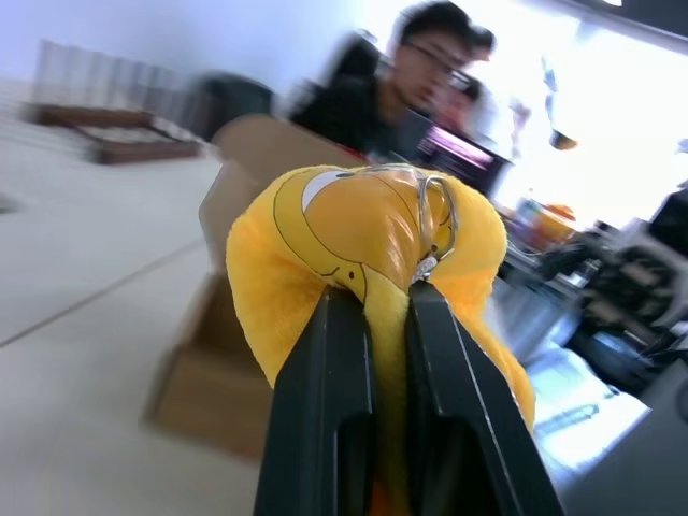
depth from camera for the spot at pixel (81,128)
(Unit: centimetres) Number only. 48.8
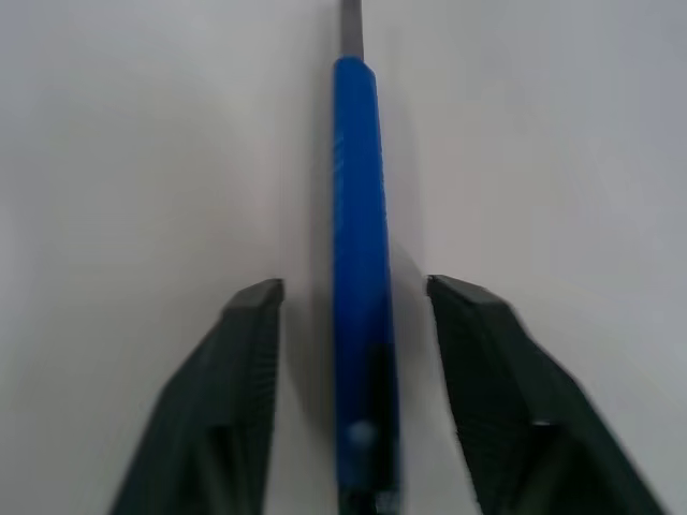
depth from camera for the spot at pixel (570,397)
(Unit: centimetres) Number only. 6.2
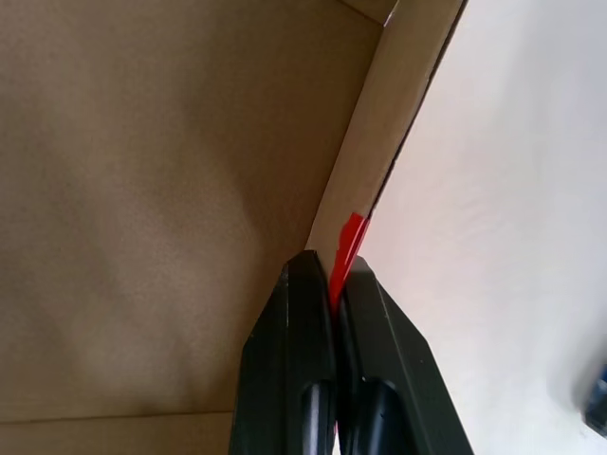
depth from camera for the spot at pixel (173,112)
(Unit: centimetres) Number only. 11.0
